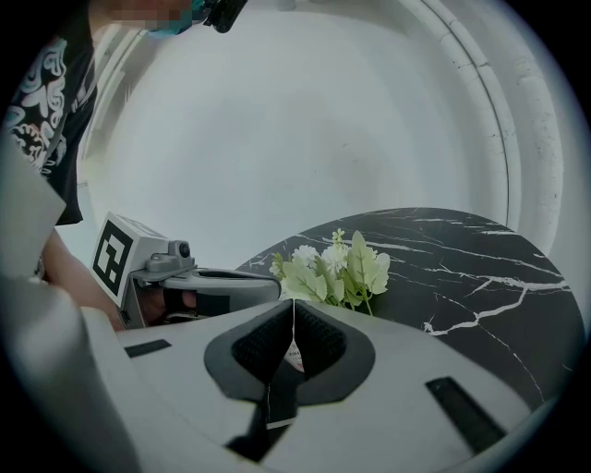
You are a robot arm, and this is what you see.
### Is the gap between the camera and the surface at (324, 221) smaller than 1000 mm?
Yes

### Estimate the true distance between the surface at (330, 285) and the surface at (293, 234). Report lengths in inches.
19.2 in or so.

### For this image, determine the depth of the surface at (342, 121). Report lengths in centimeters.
Its depth is about 45.0 cm.

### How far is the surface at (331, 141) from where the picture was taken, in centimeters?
The depth is 48.9 cm.

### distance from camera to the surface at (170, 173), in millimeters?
It's roughly 660 mm from the lens.

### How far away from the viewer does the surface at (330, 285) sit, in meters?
0.172 m, roughly.

